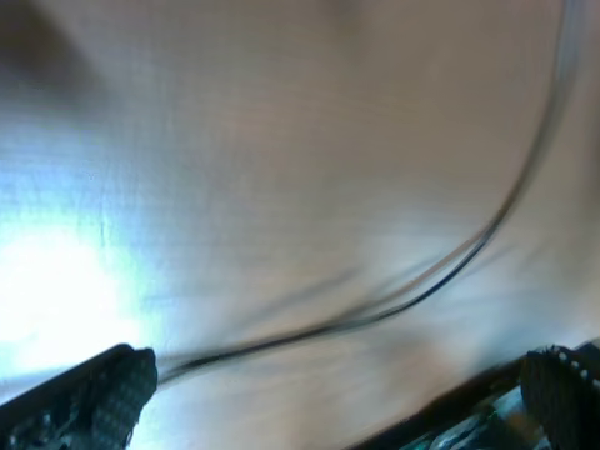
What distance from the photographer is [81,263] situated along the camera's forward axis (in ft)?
0.523

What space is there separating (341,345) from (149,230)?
165 mm

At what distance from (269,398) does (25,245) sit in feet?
0.562

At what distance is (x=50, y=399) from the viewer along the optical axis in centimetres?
7.1

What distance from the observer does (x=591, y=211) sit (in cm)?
45.0

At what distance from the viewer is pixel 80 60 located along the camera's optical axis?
0.131m

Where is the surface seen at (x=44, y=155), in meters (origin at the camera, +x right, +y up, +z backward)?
(-0.081, 0.022, -0.137)

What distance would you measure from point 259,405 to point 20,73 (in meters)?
0.215

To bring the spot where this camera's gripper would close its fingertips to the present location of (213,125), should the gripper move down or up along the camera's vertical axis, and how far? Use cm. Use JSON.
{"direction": "up", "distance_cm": 7.2}

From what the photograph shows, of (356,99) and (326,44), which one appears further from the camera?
(356,99)

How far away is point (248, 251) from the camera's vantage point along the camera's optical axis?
0.199 metres

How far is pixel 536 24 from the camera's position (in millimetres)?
239

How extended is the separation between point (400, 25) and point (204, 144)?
107mm

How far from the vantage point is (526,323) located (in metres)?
0.500

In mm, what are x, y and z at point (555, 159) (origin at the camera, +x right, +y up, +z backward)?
(227, 58, -338)

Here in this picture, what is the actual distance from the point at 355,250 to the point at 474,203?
11.4cm

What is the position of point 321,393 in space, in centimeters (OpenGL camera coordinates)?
(1.6, -12.2, -29.5)

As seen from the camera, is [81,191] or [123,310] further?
[123,310]

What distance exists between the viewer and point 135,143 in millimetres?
150

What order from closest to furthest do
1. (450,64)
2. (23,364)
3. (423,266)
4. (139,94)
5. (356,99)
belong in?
1. (139,94)
2. (23,364)
3. (356,99)
4. (450,64)
5. (423,266)

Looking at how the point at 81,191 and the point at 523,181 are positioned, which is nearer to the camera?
the point at 81,191

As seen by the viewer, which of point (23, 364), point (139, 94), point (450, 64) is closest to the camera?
point (139, 94)

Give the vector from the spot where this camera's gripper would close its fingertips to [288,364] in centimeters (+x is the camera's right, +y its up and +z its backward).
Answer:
(-1.6, -5.4, -16.1)

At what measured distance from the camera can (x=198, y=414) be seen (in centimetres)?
23.3

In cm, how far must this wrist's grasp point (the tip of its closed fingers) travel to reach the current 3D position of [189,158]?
10.4

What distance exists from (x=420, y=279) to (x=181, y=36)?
0.231 meters

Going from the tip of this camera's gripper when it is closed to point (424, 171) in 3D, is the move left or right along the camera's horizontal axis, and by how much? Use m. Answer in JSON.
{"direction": "right", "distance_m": 0.068}
